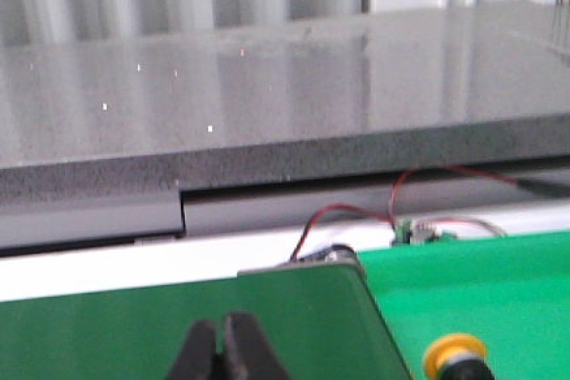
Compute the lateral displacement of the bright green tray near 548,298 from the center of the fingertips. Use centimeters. right: 22.9
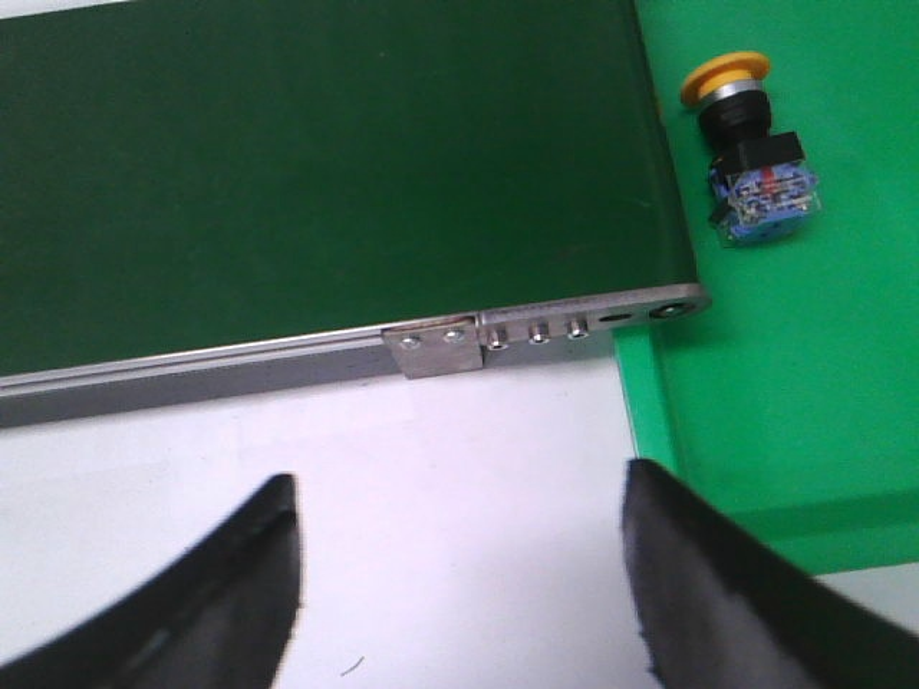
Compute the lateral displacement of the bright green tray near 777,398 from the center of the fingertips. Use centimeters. right: 13.0
